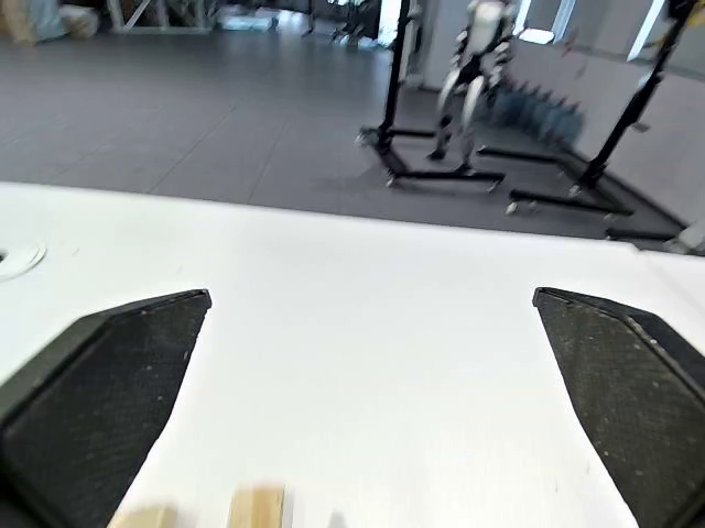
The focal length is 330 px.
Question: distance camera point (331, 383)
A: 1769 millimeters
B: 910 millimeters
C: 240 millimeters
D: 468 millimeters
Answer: C

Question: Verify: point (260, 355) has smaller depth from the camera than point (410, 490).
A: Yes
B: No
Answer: B

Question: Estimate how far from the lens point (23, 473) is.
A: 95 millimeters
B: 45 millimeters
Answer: B

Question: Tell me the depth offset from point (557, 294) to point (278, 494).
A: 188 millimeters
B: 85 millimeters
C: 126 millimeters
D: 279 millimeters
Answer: B

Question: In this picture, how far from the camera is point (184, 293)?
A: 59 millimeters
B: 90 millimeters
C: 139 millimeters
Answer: B

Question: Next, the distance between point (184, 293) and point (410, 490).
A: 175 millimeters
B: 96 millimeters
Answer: A

